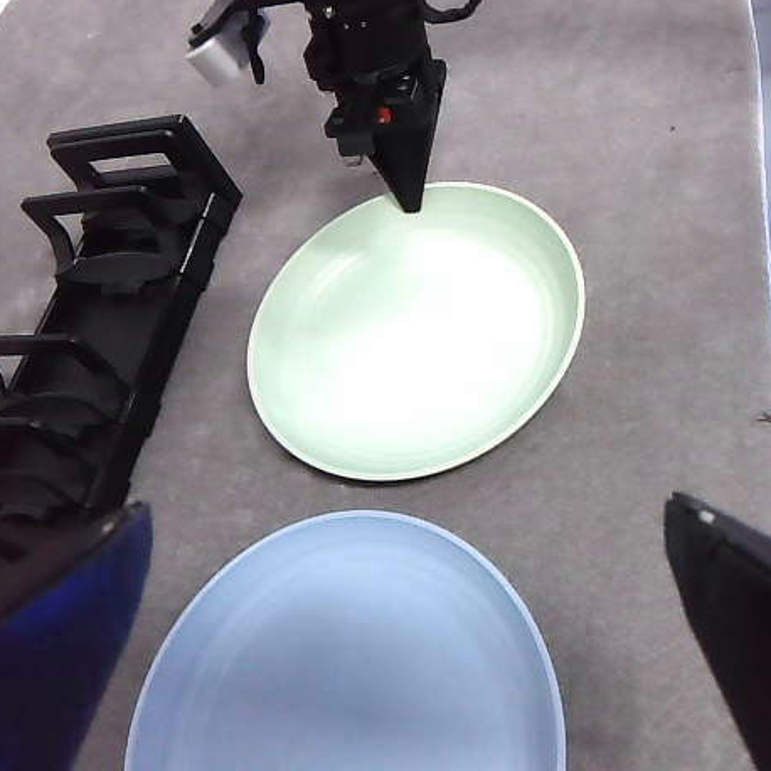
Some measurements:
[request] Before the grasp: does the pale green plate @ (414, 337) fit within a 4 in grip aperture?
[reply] No
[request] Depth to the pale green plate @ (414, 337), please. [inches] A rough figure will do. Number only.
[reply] 18
